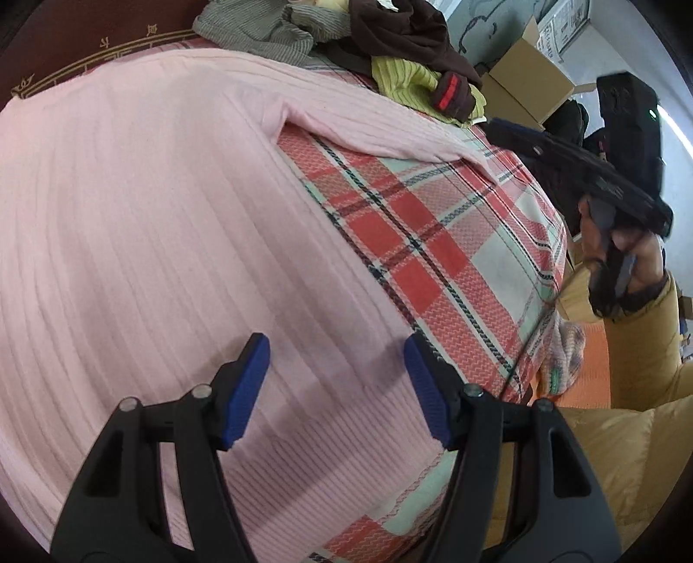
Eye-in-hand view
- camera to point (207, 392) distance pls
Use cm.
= 7.5
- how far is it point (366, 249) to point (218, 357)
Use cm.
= 11.8
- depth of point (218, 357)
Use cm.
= 11.3
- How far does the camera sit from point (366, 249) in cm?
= 18.3
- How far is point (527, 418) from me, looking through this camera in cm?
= 6.3
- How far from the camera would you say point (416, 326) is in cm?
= 17.1
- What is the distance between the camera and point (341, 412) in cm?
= 12.4
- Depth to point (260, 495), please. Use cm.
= 9.2
